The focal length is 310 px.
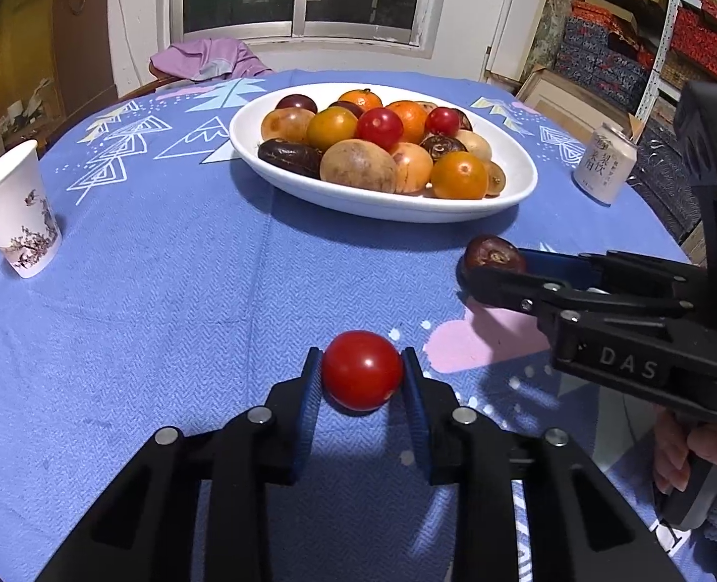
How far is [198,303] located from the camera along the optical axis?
0.143 meters

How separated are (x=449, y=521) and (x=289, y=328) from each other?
11.1 centimetres

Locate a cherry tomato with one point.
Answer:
(361,370)

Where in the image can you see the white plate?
(517, 190)

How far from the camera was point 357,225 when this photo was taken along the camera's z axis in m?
0.192

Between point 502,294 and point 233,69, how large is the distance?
1004 millimetres

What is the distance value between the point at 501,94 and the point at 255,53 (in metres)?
1.013

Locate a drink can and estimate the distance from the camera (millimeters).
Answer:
(604, 163), 247 millimeters

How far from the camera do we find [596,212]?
0.874 feet

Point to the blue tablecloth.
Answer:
(164, 310)

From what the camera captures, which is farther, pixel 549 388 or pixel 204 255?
pixel 204 255

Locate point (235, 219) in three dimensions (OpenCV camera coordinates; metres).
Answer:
(-0.078, -0.046, 0.184)

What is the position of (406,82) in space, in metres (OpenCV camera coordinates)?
(0.080, -0.347, 0.430)

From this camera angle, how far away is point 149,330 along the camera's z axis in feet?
0.424

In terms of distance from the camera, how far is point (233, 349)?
0.131 metres

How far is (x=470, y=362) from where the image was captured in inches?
5.52

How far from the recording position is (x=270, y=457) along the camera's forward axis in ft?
0.220

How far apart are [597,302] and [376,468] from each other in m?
0.104

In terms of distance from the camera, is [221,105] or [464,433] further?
[221,105]

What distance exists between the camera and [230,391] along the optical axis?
0.119m

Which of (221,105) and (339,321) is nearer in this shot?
(339,321)
